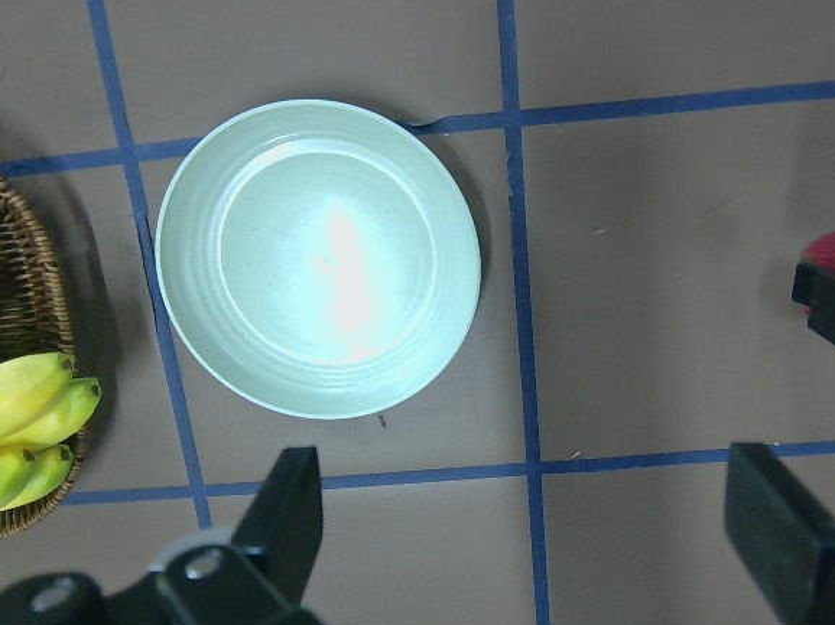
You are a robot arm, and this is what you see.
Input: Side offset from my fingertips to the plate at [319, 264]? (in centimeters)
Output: 11.5 centimeters to the left, roughly.
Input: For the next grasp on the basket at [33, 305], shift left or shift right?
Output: The answer is left.
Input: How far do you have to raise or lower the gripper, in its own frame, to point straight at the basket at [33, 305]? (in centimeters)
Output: It's 2.4 centimeters down.
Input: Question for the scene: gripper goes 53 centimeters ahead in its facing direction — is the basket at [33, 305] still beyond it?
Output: No
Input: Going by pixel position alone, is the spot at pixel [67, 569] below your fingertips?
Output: Yes.
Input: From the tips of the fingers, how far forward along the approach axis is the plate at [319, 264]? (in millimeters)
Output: Looks like 271 millimeters.
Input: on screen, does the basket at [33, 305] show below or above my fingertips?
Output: In the image, the basket at [33, 305] is above the fingertips.
